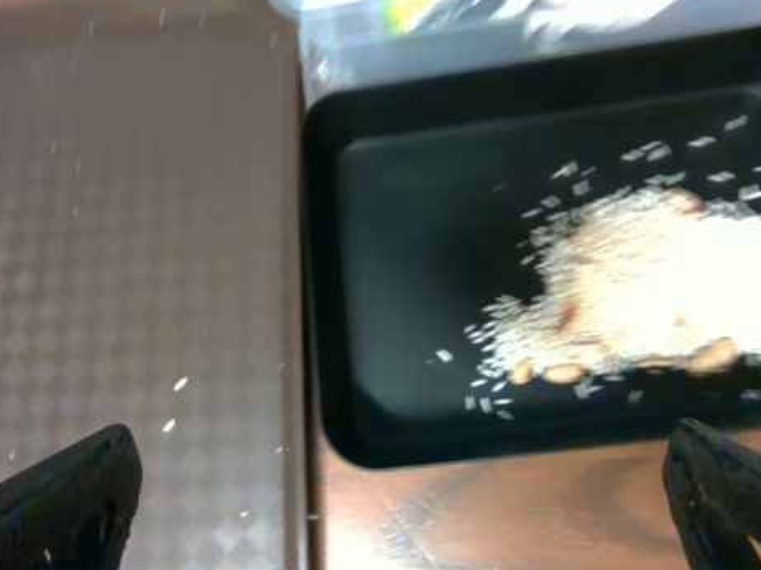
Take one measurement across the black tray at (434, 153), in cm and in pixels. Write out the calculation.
Actual size ≈ 19.1 cm
Opposite edges: (587, 55), (629, 438)
Apparent size = √((629 − 587)² + (438 − 55)²) = 385 px
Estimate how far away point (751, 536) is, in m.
0.074
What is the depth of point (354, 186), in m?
0.301
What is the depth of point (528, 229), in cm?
28.5
